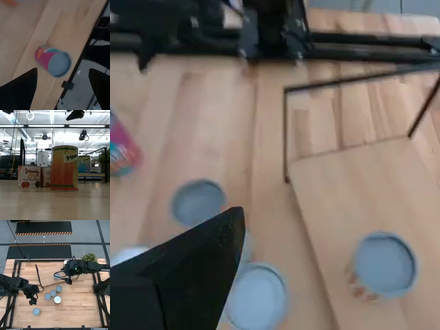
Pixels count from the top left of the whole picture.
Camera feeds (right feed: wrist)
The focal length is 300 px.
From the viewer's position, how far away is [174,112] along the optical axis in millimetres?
531

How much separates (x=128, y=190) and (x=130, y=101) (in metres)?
0.175

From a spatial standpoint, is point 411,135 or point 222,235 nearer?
point 222,235

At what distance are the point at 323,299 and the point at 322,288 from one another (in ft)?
0.043

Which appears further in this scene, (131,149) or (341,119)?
(341,119)

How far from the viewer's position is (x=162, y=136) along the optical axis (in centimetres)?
50.4

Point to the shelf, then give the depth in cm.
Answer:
[351, 202], 38.3 cm

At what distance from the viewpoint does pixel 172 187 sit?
0.454m

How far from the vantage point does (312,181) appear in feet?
1.318

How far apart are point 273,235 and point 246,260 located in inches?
2.81

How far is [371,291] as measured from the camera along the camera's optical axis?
28.1 cm

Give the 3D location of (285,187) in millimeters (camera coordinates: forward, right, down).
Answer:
(449, 17, 34)

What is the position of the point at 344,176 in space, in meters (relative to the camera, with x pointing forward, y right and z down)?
(0.405, 0.098, 0.016)

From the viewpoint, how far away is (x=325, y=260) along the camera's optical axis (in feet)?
1.134

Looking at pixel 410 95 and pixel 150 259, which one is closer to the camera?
pixel 150 259

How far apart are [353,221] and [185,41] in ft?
1.532

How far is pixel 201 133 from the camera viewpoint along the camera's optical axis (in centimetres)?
50.6

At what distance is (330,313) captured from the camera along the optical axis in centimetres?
35.4
